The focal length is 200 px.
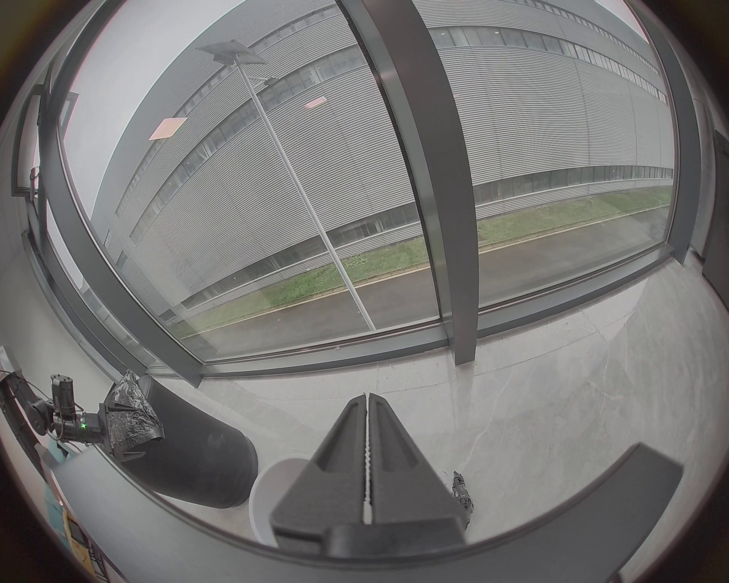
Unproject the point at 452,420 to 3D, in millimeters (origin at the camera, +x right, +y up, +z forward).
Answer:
(239, -347, 444)

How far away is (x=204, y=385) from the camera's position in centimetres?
88.1

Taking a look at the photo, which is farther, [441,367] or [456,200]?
[441,367]

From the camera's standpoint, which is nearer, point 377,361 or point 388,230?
point 388,230

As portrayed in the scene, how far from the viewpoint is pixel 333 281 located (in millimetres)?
583

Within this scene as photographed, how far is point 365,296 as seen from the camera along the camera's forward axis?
2.013 ft

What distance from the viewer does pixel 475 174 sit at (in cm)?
38.3

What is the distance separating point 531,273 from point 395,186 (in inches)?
21.09

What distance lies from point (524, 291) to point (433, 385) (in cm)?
45.6

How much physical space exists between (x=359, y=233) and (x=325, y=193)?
129 millimetres

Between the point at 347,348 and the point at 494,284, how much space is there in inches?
22.07

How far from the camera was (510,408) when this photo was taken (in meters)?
0.40

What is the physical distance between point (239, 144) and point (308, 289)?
0.44 m

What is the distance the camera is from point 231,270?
1.859 feet

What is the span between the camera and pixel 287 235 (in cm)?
49.1

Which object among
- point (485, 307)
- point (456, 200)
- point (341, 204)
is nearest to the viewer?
point (456, 200)

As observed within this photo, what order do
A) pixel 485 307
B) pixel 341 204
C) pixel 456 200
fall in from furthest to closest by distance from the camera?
pixel 485 307 > pixel 341 204 > pixel 456 200

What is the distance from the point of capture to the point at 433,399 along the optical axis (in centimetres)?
51.0

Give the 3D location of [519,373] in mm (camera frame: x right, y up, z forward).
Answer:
(449, -235, 452)

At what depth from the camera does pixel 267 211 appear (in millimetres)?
449

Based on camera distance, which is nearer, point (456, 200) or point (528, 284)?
point (456, 200)

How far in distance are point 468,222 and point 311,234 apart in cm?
36.9

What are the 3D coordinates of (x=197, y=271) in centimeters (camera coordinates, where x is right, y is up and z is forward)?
(-59.3, 7.3, 56.8)
